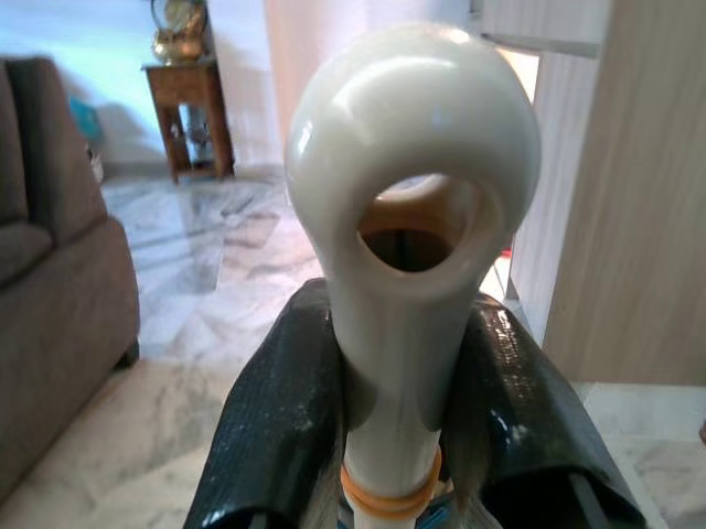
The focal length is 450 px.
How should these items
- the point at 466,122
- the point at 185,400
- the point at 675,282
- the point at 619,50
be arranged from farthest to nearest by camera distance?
the point at 185,400
the point at 675,282
the point at 619,50
the point at 466,122

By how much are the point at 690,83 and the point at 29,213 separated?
129.3 centimetres

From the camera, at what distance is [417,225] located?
6.8cm

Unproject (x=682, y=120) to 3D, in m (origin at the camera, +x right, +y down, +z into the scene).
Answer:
(0.605, -0.264, 0.833)

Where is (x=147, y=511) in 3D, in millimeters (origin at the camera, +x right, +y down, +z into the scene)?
(-418, 499, 895)

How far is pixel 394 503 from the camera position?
9.9cm

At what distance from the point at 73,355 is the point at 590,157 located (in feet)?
3.796

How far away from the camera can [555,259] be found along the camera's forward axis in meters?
1.015

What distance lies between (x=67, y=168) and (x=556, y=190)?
42.48 inches

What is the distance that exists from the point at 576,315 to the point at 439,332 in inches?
43.70

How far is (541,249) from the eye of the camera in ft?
3.705

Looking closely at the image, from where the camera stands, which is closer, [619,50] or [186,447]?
[619,50]

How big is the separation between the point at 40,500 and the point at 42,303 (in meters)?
0.418

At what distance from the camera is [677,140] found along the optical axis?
846mm

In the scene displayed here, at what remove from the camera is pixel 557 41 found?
3.481ft

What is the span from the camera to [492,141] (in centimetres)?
7.1

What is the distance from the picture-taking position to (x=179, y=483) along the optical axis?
952 millimetres

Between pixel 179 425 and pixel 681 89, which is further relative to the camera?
pixel 179 425

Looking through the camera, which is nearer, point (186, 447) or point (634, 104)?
point (634, 104)

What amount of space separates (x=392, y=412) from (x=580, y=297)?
42.32 inches

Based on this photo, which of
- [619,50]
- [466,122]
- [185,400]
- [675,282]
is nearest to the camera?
[466,122]

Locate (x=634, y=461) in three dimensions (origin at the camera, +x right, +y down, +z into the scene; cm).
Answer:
(58.3, 41.7, 93.8)

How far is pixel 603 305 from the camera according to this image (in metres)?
1.025
